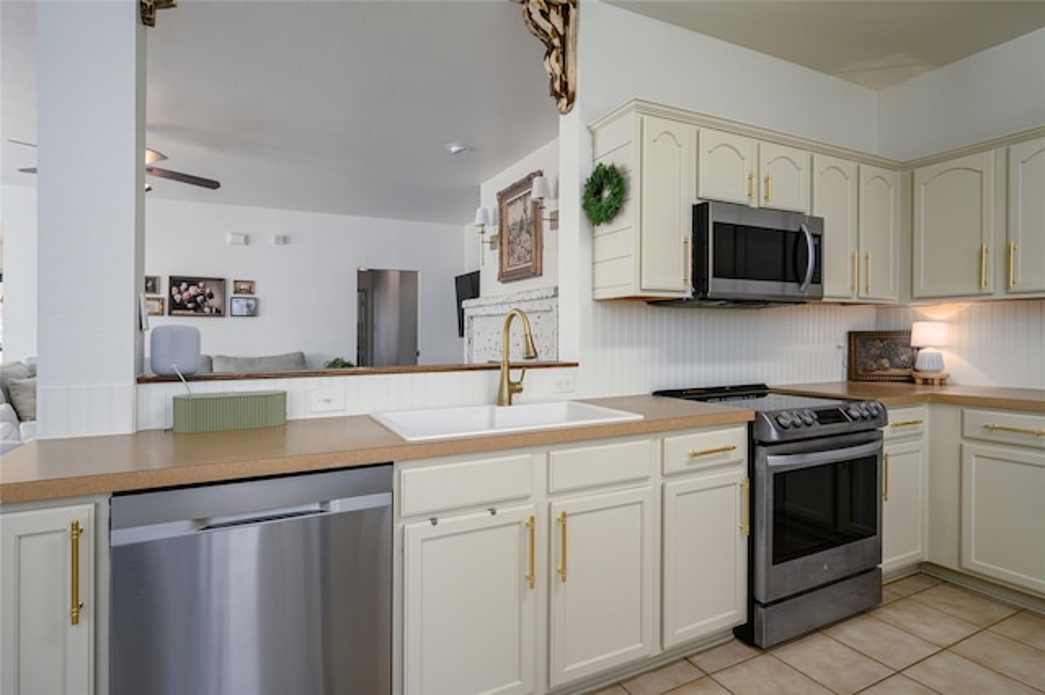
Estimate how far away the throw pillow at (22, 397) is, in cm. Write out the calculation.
Endpoints: (21, 378), (21, 422)
Real size ≈ 29.5 cm
Apparent size = 422 - 378 = 44 px
Focal length ≈ 550 px
Depth = focal length × real size / apparent size = 550 × 29.5 / 44 = 368.8 cm
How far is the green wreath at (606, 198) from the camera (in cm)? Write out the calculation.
Endpoints: (602, 162), (601, 224)
Real size ≈ 25.7 cm
Apparent size = √((602 - 601)² + (224 - 162)²) = 62 px
Depth = focal length × real size / apparent size = 550 × 25.7 / 62 = 228.0 cm
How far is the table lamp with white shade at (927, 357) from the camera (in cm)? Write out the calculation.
Endpoints: (929, 320), (929, 385)
Real size ≈ 35.6 cm
Apparent size = 385 - 320 = 65 px
Depth = focal length × real size / apparent size = 550 × 35.6 / 65 = 301.2 cm
